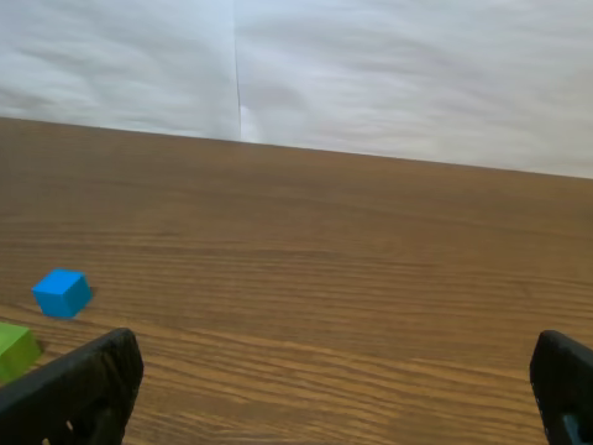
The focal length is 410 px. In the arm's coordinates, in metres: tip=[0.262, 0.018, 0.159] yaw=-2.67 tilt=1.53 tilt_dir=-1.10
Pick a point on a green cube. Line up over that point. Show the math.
Green cube: at (0, 350)
Where the gripper would land: below the picture
Error right in the picture: about -0.213 m
Error up in the picture: about 0.109 m
Picture right, in the arm's axes = (cos(yaw), sin(yaw)) = (cos(-2.67), sin(-2.67)) = (-0.891, -0.454)
Picture up, in the arm's axes = (-sin(yaw), cos(yaw)) = (0.454, -0.891)
Move = error right * picture right + error up * picture up = -0.213 * (-0.891, -0.454) + 0.109 * (0.454, -0.891) = (0.239, 0.000) m
New position = tip + move = (0.262, 0.018) + (0.239, 0.000) = (0.501, 0.018) m
Distance to move = sqrt(0.239^2 + 0.000^2) = 0.239 m
Lined up before the move (within 0.02 m)? 0.239 >= 0.02, so no
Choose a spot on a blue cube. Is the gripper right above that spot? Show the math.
Blue cube: at (62, 293)
Where the gripper would land: below the picture
Error right in the picture: about -0.209 m
Error up in the picture: about 0.168 m
Picture right, in the arm's axes = (cos(yaw), sin(yaw)) = (cos(-2.67), sin(-2.67)) = (-0.891, -0.454)
Picture up, in the arm's axes = (-sin(yaw), cos(yaw)) = (0.454, -0.891)
Move = error right * picture right + error up * picture up = -0.209 * (-0.891, -0.454) + 0.168 * (0.454, -0.891) = (0.262, -0.055) m
New position = tip + move = (0.262, 0.018) + (0.262, -0.055) = (0.524, -0.037) m
Distance to move = sqrt(0.262^2 + (-0.055)^2) = 0.268 m
Lined up (within 0.02 m)? 0.268 >= 0.02, so no
